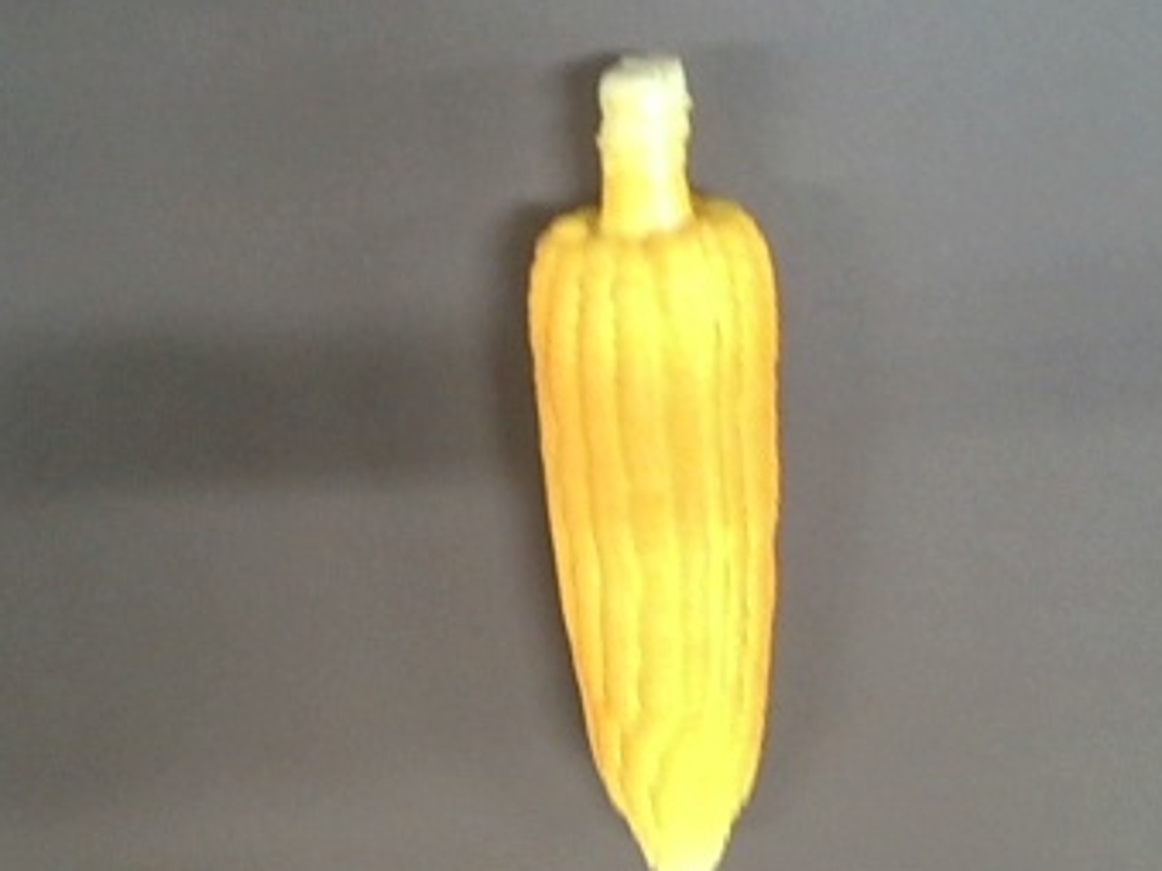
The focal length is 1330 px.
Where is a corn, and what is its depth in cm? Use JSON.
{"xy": [656, 310], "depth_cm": 26.3}
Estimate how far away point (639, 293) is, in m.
0.263
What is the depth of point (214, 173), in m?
0.288
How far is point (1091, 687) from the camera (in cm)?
34.3
